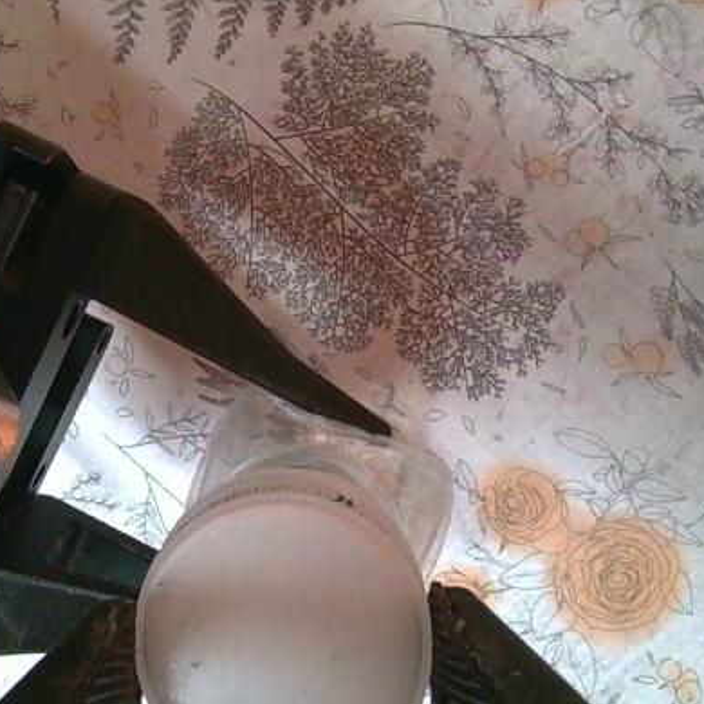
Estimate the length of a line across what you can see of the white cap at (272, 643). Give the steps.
Actual span: about 3.7 cm
Edges: (138, 643), (428, 643)
Span in pixels = 428 - 138 = 290 px
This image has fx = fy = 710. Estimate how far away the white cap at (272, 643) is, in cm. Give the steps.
Distance from the camera = focal length * actual span / span in pixels = 710 * 3.7 / 290 = 9.1 cm
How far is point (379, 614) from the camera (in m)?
0.089
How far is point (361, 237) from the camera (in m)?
0.252
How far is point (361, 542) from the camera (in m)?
0.089
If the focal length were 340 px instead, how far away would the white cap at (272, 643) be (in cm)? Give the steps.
Distance from the camera = focal length * actual span / span in pixels = 340 * 3.7 / 290 = 4.3 cm
